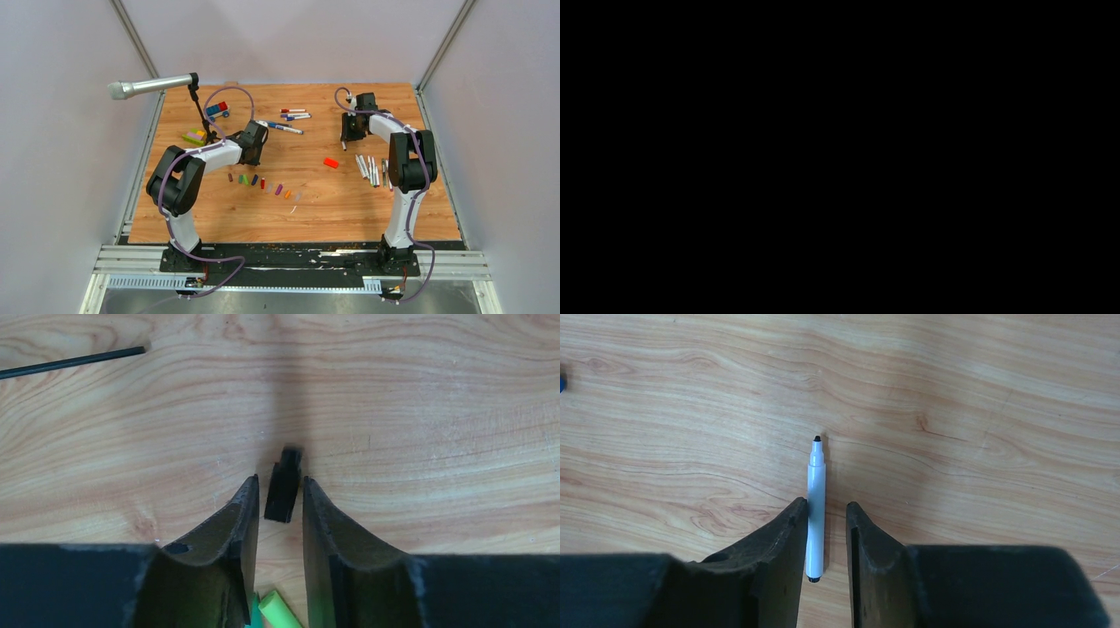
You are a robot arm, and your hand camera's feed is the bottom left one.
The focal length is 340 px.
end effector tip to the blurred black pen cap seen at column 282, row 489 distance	0.002m
